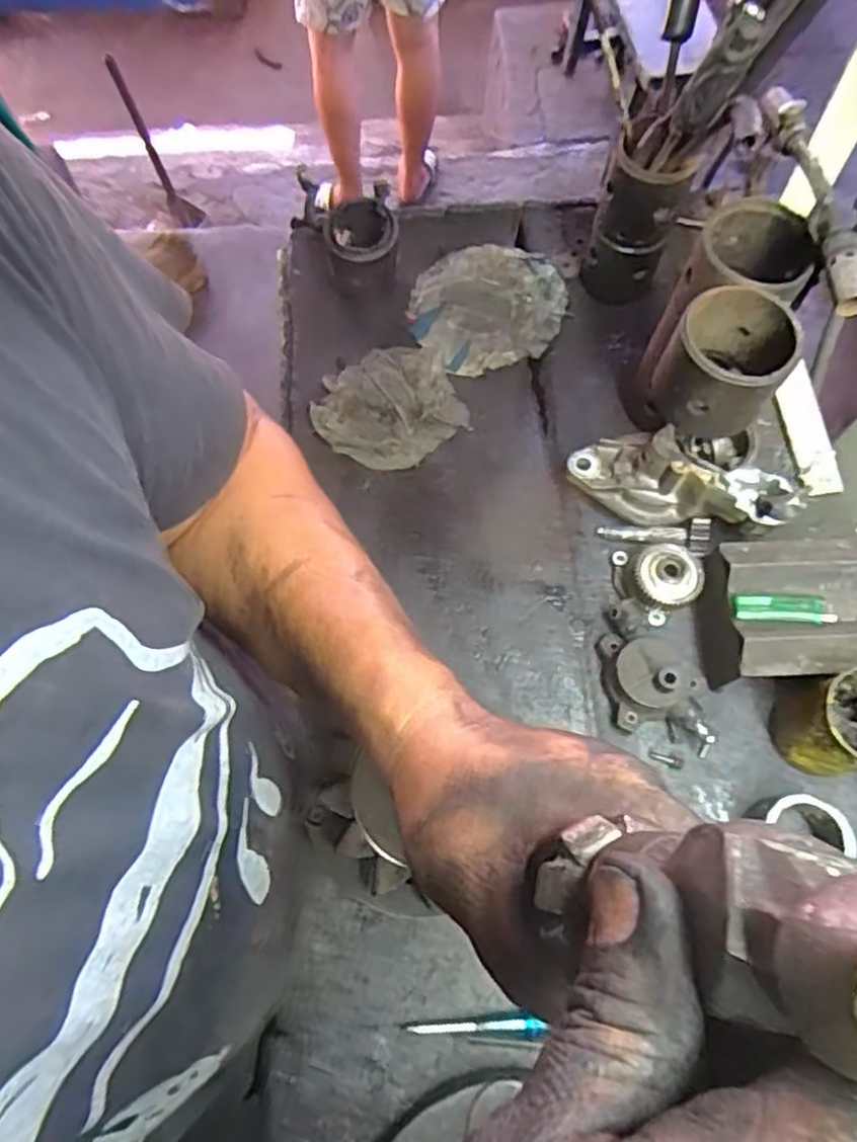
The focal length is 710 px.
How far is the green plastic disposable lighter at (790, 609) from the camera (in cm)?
60.7
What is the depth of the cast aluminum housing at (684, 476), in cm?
67.6
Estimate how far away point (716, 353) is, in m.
0.530
